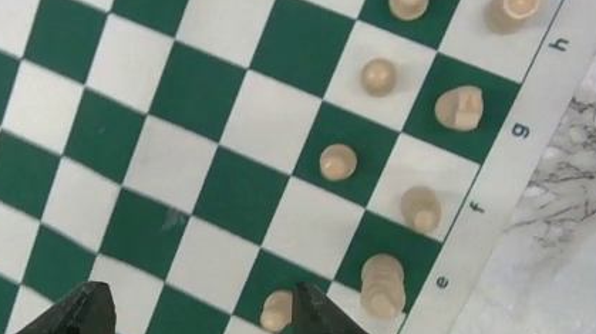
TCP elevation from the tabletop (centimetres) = 14.6
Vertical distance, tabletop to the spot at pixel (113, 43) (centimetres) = 0.0
